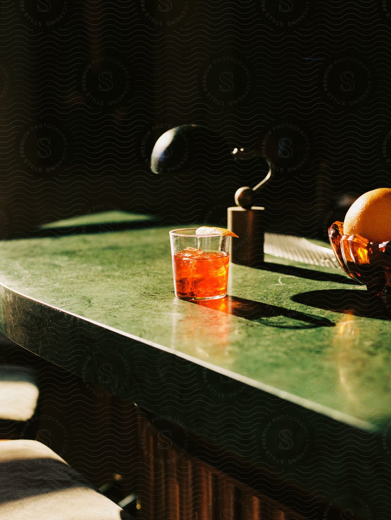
**Question:** Say which is nearer to the lens: the orange peel garnish or the cylindrical metal base.
**Answer:** the orange peel garnish

**Question:** How distant is pixel (16, 375) from the cylindrical metal base seen at (246, 235)?
**Answer:** 538 millimeters

**Question:** From the camera, how far is the glass rim?
**Answer:** 999 millimeters

**Question:** Camera-to-pixel (16, 375) range?
**Answer:** 1418 millimeters

